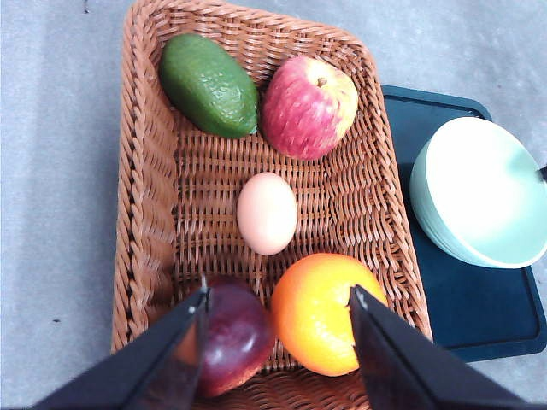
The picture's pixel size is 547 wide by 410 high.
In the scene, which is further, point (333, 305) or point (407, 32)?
point (407, 32)

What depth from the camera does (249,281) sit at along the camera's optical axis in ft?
0.946

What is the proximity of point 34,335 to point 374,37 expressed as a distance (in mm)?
421

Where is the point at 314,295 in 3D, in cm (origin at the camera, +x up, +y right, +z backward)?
(-5.7, 1.9, -24.0)

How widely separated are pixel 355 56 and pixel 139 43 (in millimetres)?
176

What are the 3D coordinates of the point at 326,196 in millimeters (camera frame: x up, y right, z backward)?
(7, 36, -334)

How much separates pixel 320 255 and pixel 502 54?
43.5cm

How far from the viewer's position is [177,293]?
268mm

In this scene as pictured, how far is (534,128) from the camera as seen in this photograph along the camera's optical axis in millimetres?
487

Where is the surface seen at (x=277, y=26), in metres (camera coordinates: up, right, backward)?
(0.140, -0.006, -0.308)

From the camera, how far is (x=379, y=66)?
16.79 inches

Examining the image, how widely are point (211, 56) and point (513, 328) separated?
0.359 meters

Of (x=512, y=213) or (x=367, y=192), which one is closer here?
(x=367, y=192)

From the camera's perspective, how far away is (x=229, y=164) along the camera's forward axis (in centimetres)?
31.3

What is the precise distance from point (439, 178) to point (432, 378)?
1.126 ft

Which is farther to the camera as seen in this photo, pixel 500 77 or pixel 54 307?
pixel 500 77

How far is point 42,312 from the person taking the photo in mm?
245

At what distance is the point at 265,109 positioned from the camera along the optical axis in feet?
0.969

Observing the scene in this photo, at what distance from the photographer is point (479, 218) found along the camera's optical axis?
39.2 centimetres

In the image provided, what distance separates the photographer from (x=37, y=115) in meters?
0.283

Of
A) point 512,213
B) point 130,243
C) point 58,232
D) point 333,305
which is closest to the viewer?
point 130,243

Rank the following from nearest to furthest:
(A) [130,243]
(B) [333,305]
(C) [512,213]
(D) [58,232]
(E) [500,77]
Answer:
(A) [130,243], (B) [333,305], (D) [58,232], (C) [512,213], (E) [500,77]

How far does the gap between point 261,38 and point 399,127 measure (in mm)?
174
